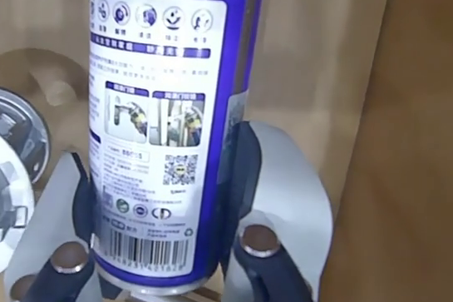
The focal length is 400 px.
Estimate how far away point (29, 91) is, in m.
0.153
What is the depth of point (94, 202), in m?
0.117
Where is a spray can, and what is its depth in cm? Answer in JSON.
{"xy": [174, 7], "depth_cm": 9.3}
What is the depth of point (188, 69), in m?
0.099
